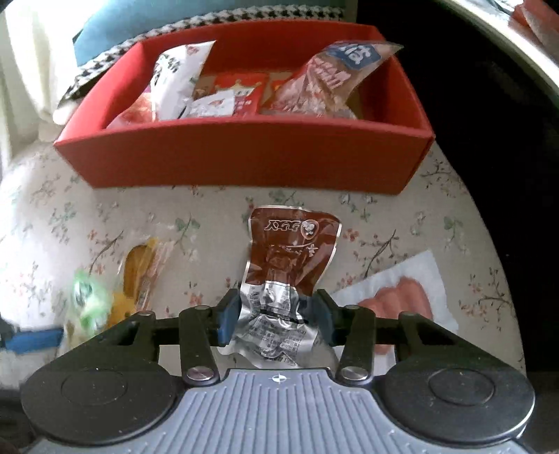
> distance from camera to pixel (114, 304)? A rough figure will do. Say it as you would aloud.
One hundred fifty-four millimetres.
> distance from camera to pixel (294, 179)? A rough figure will do. Say it as you would aloud.
One hundred eighty-seven millimetres.
> distance from camera to pixel (123, 146)? A rough figure will do. Say it as you would aloud.
One hundred fifty-two millimetres.
> distance from camera to pixel (287, 362)? A rough figure will do. Say it as you would aloud.
One hundred twenty-four millimetres.
